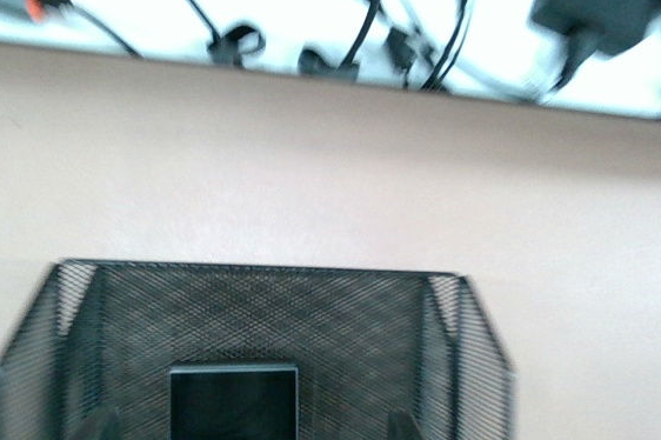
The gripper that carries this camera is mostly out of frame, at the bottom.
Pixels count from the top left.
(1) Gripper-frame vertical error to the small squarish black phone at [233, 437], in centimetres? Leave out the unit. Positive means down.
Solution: 6.2
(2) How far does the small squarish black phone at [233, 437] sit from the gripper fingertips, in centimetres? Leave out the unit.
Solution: 12.2
